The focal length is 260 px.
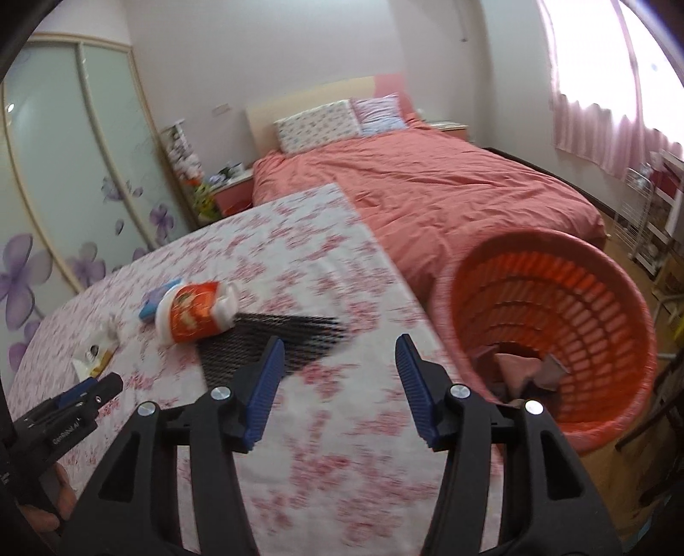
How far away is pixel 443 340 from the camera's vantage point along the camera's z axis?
0.653 feet

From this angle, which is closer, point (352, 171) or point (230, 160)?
point (352, 171)

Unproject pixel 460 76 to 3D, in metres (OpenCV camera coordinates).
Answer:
(1.294, -2.197, 1.985)

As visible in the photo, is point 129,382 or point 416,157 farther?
point 416,157

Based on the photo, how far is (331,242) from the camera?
1.083 ft

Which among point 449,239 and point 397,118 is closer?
point 449,239

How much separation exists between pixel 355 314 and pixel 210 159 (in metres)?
2.486

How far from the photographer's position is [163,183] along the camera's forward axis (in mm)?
1839

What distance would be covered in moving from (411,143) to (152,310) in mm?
1769

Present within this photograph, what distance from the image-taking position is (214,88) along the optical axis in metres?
1.668

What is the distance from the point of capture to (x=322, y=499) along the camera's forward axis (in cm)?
11.9

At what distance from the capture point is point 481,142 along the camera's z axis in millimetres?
2496

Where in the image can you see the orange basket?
(599,325)

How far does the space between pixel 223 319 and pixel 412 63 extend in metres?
2.837

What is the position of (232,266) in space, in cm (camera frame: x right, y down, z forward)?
(-15.0, -1.8, 34.5)

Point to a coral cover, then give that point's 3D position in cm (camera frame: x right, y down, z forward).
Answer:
(428, 188), at (35.5, -36.8, 98.4)

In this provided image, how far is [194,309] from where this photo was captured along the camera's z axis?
0.228 meters

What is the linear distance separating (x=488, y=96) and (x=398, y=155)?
2045 millimetres

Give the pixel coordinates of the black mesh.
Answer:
[305,336]

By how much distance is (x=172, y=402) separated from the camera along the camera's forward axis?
0.626 feet
